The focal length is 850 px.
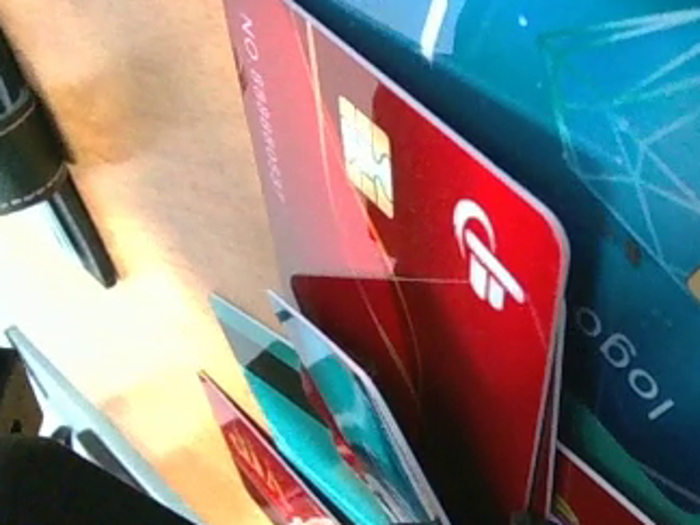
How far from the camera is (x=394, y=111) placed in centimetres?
7.9

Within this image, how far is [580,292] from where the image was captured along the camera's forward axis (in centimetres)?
7.1

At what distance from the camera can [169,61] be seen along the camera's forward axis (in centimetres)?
12.9

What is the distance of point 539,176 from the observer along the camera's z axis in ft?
0.22

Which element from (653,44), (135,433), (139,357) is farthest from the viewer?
(135,433)

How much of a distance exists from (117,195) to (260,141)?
95mm

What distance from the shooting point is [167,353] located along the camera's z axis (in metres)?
0.25

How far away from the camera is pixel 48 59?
0.610ft

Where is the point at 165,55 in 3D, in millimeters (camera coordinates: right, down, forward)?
(-27, -30, 129)

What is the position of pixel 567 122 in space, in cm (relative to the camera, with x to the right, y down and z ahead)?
(1.6, -1.0, 6.1)

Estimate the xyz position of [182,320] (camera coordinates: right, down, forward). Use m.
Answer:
(-0.039, 0.014, 0.211)

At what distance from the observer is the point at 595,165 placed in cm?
6.1

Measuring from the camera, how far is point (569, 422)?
8.3cm

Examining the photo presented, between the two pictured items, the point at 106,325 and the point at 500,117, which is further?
the point at 106,325

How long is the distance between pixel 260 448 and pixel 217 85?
116 millimetres

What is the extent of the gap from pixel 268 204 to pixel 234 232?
0.078 feet

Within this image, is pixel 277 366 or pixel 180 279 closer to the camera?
pixel 277 366

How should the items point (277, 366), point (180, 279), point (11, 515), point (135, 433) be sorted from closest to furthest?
point (11, 515) → point (277, 366) → point (180, 279) → point (135, 433)

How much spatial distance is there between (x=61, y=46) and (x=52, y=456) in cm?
8.5

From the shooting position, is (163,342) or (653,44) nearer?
(653,44)

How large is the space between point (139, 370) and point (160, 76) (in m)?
0.19

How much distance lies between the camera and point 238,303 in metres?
0.17

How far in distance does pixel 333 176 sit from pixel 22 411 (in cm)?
9.3
